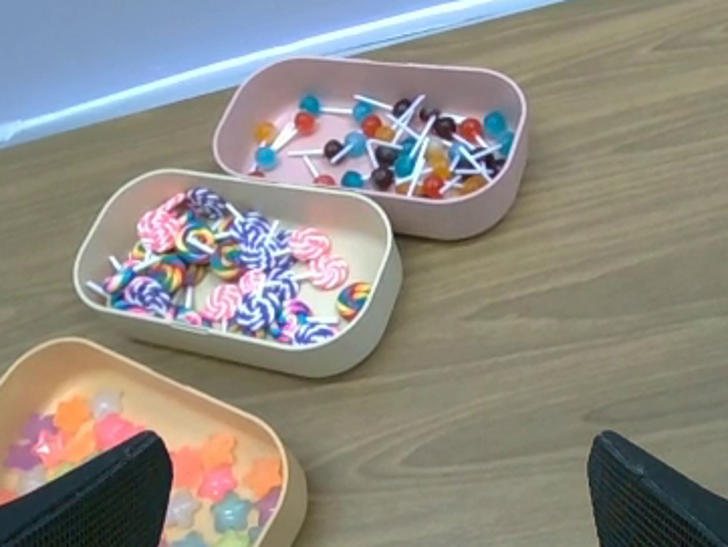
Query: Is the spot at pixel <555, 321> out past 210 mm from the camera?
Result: yep
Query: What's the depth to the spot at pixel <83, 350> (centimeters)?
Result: 44.8 cm
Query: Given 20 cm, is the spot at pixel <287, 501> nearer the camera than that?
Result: nope
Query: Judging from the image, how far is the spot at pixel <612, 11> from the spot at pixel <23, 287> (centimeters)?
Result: 43.9 cm
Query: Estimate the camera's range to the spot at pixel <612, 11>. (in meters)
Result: 0.544 m
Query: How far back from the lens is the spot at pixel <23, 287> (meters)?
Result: 0.542 m
